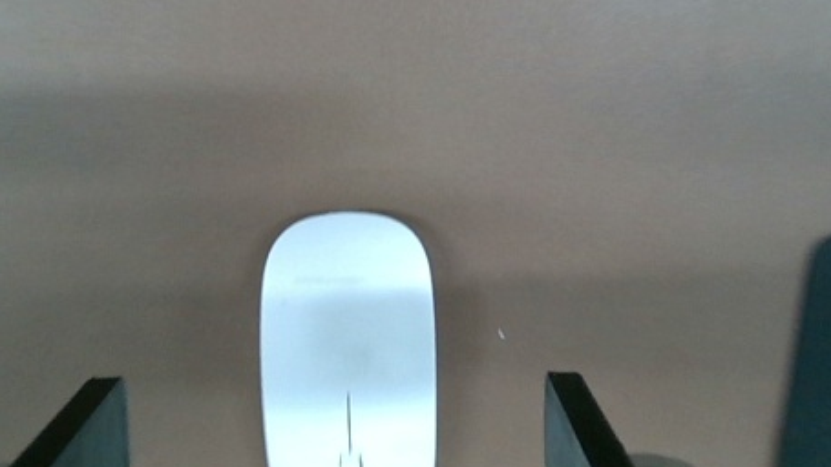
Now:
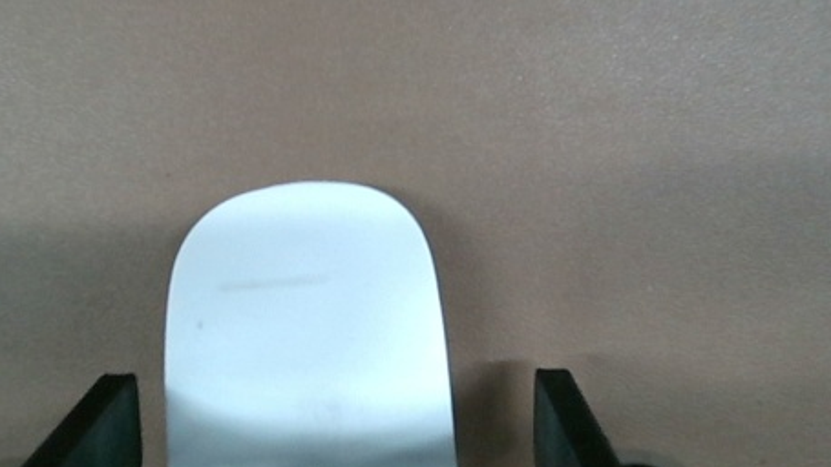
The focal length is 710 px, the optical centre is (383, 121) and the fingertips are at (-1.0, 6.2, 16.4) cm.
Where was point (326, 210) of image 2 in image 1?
[363, 233]
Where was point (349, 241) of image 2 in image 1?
[377, 253]
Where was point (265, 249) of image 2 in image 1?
[325, 254]
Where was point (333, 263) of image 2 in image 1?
[368, 271]
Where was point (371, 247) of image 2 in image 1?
[392, 262]
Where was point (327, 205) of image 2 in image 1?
[365, 229]
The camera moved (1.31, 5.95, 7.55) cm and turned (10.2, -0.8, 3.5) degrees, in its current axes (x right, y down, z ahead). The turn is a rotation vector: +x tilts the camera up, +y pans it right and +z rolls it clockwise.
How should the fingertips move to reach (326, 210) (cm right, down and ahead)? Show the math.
Match in image 1: (363, 233)
Lens distortion: small
Without the rotation = (363, 233) rotated by (-10.2, 0.8, -3.5) degrees = (383, 368)
Disparity in y = 368 - 210 = 158 px
Pixels from centre = 368 - 121 = 247 px
Depth = (focal length · move down - pixels from centre · move ahead) / disparity = (710 · 5.95 - 247 · 7.55) / 158 = (4224.5 - 1864.85) / 158 = 2359.65 / 158 = 14.9 cm
Right of the camera = (x - centre x) · depth / focal length = (326 - 383) · 14.9 / 710 = -1.2 cm
Down from the camera = (y - centre y) · depth / focal length = (210 - 121) · 14.9 / 710 = 1.9 cm
From the fingertips = (right, down, depth) - fingertips = (-1.2, 1.9, 14.9) - (-1.0, 6.2, 16.4) = (-0.2, -4.3, -1.5) cm
Between the fingers? no
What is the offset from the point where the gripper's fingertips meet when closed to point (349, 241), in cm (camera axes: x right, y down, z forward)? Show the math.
Match in image 1: (377, 253)
Lens distortion: small
Without the rotation = (377, 253) rotated by (-10.2, 0.8, -3.5) degrees = (399, 389)
Disparity in y = 389 - 241 = 148 px
Pixels from centre = 389 - 121 = 268 px
Depth = (focal length · move down - pixels from centre · move ahead) / disparity = (710 · 5.95 - 268 · 7.55) / 148 = (4224.5 - 2023.4) / 148 = 2201.1 / 148 = 14.9 cm
Right of the camera = (x - centre x) · depth / focal length = (349 - 383) · 14.9 / 710 = -0.7 cm
Down from the camera = (y - centre y) · depth / focal length = (241 - 121) · 14.9 / 710 = 2.5 cm
From the fingertips = (right, down, depth) - fingertips = (-0.7, 2.5, 14.9) - (-1.0, 6.2, 16.4) = (0.3, -3.7, -1.5) cm
Between the fingers? no
